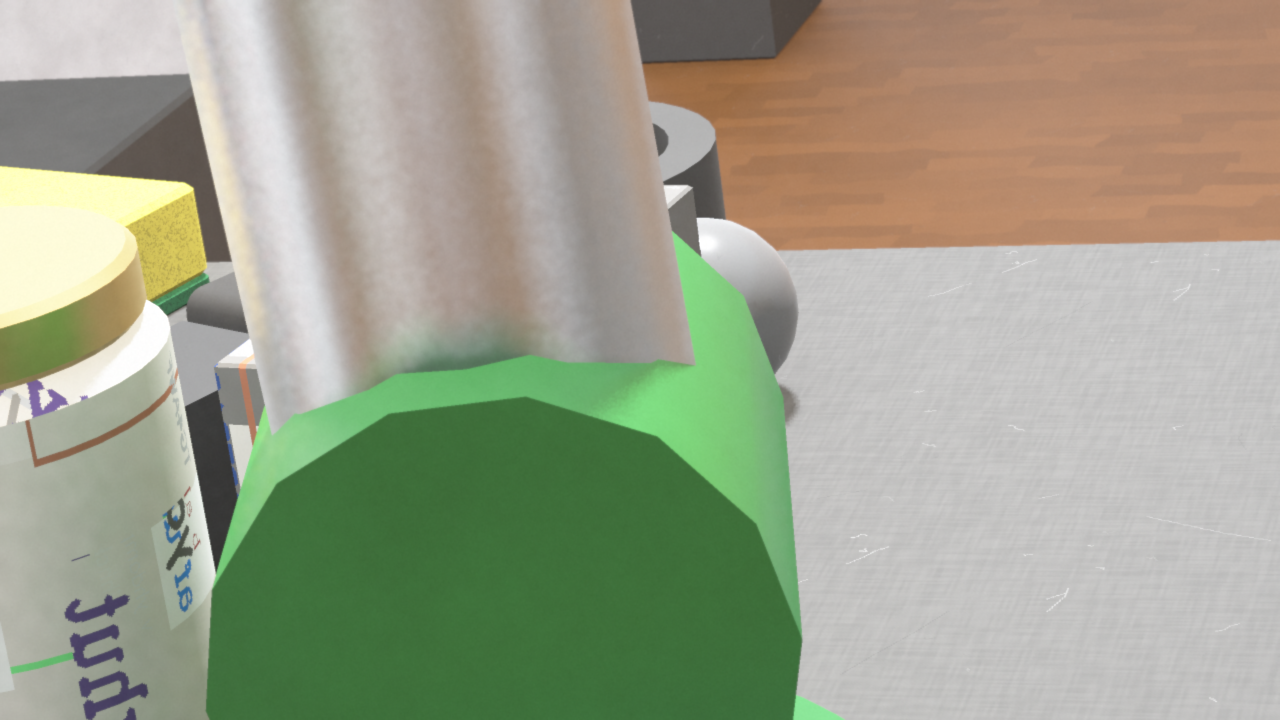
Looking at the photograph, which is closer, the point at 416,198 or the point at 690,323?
the point at 416,198

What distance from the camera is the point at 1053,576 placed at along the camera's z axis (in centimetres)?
80.9

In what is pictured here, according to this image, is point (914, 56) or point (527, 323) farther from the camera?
point (914, 56)

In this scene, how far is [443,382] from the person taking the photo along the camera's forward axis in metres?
0.578

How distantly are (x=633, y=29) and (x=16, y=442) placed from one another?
0.158 m

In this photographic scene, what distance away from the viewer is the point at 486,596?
580 millimetres

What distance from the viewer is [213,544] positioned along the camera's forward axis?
2.840ft

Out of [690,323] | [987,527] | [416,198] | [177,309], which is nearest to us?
[416,198]

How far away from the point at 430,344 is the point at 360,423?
0.062 ft

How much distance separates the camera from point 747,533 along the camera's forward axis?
0.576 meters

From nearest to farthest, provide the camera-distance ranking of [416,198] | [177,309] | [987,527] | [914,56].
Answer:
1. [416,198]
2. [987,527]
3. [177,309]
4. [914,56]

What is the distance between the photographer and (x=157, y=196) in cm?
104.9

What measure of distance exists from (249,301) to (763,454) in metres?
0.093

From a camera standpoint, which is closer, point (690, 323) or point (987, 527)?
point (690, 323)

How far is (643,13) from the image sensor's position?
12.650 ft

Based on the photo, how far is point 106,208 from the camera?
1.044m

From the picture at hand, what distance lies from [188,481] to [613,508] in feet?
0.529

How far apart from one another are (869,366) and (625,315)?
357mm

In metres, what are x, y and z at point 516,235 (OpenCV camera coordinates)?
(-0.020, -0.020, 0.578)

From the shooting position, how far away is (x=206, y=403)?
85.7 cm

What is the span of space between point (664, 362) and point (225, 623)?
8.7 centimetres

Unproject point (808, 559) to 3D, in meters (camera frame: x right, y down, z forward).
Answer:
(0.040, 0.047, 0.834)

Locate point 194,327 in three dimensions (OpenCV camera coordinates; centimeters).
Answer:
(-11.4, -0.8, 90.4)
